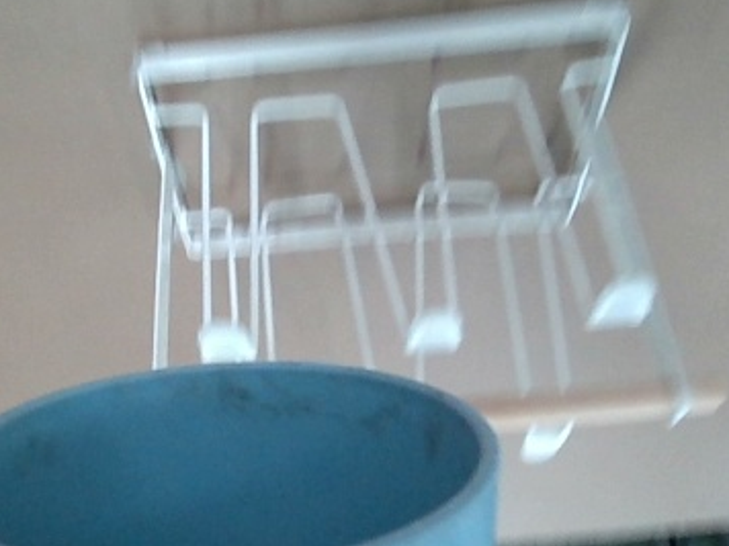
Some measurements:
Give me the depth of the cup holder seen at (381, 230).
Answer:
The depth is 49 cm.
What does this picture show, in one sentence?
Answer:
It is a blurry close view of a blue cup-like container in front of a white wire rack with hooks, against a plain beige-pink surface.
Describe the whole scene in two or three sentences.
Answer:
A blue, open-topped round container, like a cup, fills the lower left of the view, with some dark marks on its inside. Behind it is a white wire rack with several hooks or arms ending in pale tips, and a light wooden bar near its lower right. The background is a plain beige-pink surface, and the picture is rather blurry.
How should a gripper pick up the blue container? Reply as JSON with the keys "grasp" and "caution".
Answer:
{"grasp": "Pinch the wall at the rim, with one finger inside and one outside, or hold it around the outside if the gripper opens wide enough.", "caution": "Keep it upright in case there is something inside, and avoid bumping the white wire rack behind it."}
From this vantage point, how far off is pixel (699, 64)?
Answer:
42 cm, roughly.
Compute the depth of pixel (541, 111) in camera coordinates.
Answer:
I'd estimate 43 cm.
Where along the depth axis is pixel (654, 107), counting from the camera?
Answer:
44 cm from the camera.
